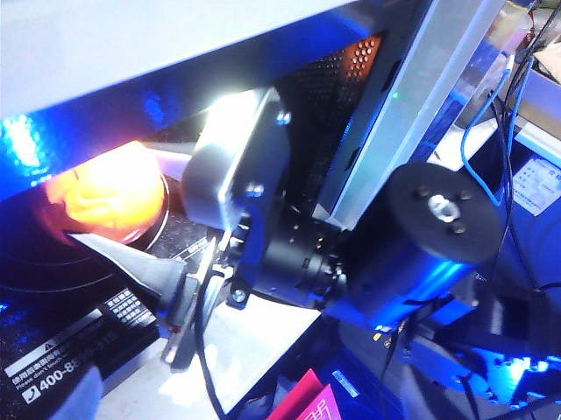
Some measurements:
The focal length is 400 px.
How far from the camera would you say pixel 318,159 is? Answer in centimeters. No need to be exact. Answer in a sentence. I'd say 32 centimeters.
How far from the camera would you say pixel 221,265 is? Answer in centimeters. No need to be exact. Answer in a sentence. I'd say 24 centimeters.
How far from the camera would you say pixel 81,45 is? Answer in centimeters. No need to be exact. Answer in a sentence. I'd say 11 centimeters.
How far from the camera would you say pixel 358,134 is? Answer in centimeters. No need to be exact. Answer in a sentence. I'd say 30 centimeters.
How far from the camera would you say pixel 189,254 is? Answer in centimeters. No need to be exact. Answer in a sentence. I'd say 32 centimeters.
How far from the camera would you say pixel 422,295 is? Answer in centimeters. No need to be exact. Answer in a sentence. I'd say 20 centimeters.
